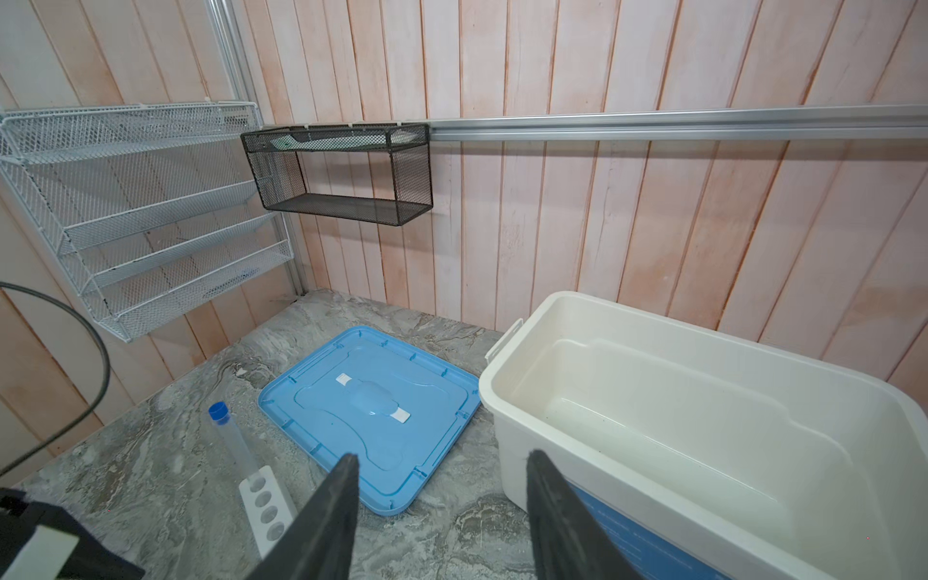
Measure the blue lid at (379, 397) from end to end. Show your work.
Physical span ≈ 24.4 cm
Endpoints: (321, 464), (421, 350)
Span in pixels = √((421 − 321)² + (464 − 350)²) = 152 px
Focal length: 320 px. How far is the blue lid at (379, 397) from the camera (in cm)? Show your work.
Distance = focal length × physical span ÷ span in pixels = 320 × 24.4 ÷ 152 = 51.4 cm
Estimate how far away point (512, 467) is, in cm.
35.2
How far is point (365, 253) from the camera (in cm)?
77.7
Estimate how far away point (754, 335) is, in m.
0.476
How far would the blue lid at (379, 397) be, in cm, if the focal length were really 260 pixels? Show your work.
Distance = focal length × physical span ÷ span in pixels = 260 × 24.4 ÷ 152 = 41.7 cm
